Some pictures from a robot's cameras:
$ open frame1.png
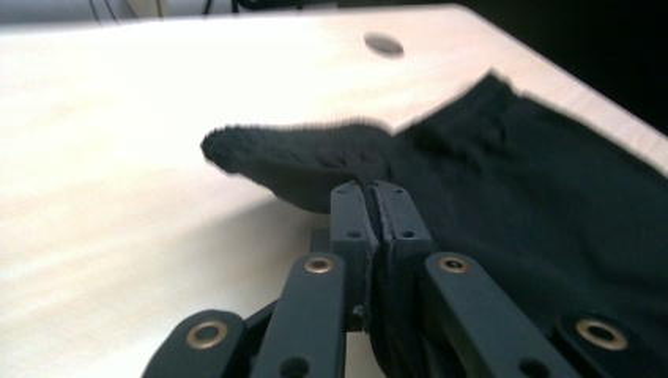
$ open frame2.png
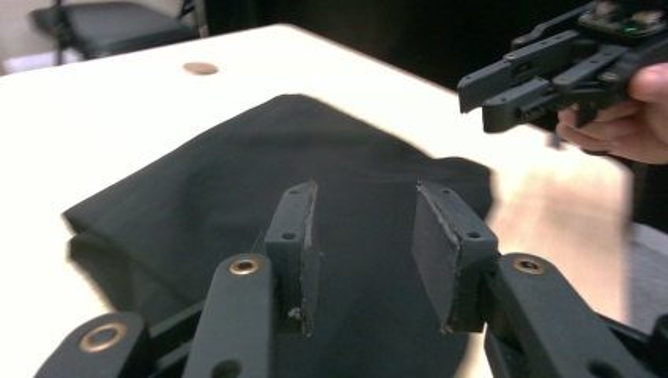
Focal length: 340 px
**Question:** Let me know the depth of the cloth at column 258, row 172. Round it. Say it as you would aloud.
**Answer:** Thirty-two centimetres

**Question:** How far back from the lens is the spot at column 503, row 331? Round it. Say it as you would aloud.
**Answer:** Seven centimetres

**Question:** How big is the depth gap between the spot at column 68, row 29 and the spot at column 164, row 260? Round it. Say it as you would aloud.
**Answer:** Seventy-five centimetres

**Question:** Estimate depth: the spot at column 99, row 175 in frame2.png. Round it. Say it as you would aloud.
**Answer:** Twenty-nine centimetres

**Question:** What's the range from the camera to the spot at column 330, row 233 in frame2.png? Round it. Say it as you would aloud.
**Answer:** Twenty-eight centimetres

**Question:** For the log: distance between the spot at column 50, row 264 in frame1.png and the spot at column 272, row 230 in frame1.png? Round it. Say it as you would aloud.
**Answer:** Twelve centimetres

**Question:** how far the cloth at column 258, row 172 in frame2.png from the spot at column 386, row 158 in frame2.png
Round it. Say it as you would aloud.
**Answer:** Fourteen centimetres

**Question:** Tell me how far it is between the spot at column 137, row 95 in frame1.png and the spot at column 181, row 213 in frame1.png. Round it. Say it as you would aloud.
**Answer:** Thirteen centimetres

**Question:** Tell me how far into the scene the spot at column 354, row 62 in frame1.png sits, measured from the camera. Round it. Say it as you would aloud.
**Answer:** Thirty-nine centimetres

